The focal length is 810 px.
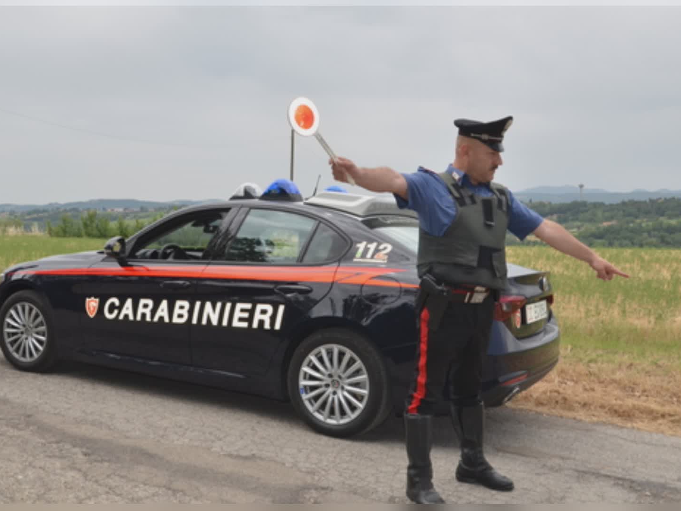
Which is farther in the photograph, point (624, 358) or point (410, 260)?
point (624, 358)

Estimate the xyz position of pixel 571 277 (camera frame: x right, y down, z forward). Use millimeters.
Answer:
(5130, 501, 18279)

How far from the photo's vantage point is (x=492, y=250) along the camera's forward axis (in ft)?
13.5

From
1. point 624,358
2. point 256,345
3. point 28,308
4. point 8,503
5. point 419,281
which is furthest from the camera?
point 624,358

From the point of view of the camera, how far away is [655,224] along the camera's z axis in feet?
221

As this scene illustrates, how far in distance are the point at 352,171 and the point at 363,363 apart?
173 cm

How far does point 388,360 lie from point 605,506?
1.47m

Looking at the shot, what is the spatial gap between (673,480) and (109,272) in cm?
424

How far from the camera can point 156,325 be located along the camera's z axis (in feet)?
19.7

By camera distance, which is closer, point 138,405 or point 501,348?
point 501,348

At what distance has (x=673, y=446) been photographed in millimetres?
5289

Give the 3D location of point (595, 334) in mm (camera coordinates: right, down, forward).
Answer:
(3075, 958, 9931)

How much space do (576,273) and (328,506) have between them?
57.2 feet

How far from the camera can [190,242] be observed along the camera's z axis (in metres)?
6.28

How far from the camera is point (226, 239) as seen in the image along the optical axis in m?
5.94

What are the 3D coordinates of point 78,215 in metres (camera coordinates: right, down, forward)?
(-18.86, -2.92, 57.35)

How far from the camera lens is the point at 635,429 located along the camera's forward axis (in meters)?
5.72

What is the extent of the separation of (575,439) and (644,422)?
82 cm

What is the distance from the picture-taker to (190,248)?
6281mm

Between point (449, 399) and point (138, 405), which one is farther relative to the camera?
point (138, 405)

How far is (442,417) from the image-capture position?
19.1 feet

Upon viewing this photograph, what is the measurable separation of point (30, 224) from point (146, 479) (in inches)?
2274

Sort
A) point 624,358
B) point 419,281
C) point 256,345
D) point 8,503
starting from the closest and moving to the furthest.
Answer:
point 8,503 < point 419,281 < point 256,345 < point 624,358
